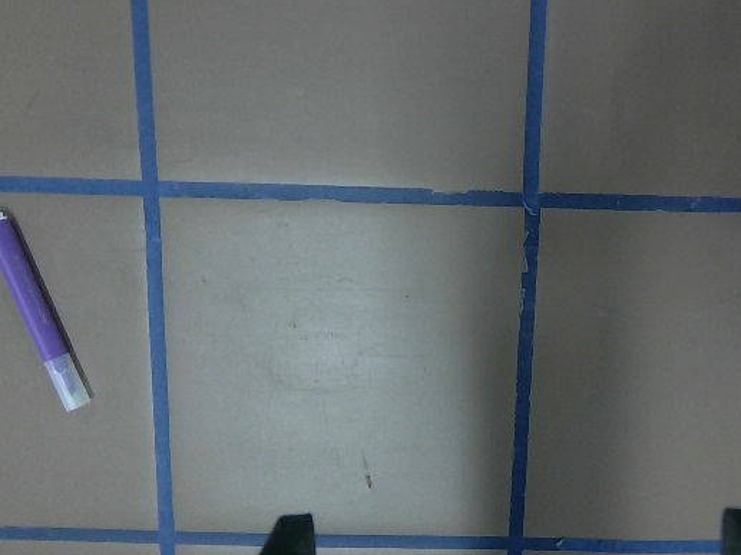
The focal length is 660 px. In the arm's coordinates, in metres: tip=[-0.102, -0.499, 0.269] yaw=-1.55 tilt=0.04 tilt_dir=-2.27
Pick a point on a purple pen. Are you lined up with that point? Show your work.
Purple pen: at (20, 277)
Going straight down, the gripper lands at: (472, 315)
Error right in the picture ≈ -0.284 m
Error up in the picture ≈ 0.035 m
Picture right, in the arm's axes = (cos(yaw), sin(yaw)) = (cos(-1.55), sin(-1.55)) = (0.021, -1.000)
Picture up, in the arm's axes = (-sin(yaw), cos(yaw)) = (1.000, 0.021)
Move = error right * picture right + error up * picture up = -0.284 * (0.021, -1.000) + 0.035 * (1.000, 0.021) = (0.029, 0.285) m
Goal = tip + move = (-0.102, -0.499) + (0.029, 0.285) = (-0.073, -0.214) m
Distance to move = sqrt(0.029^2 + 0.285^2) = 0.286 m
Lined up (within 0.02 m)? 0.286 >= 0.02, so no
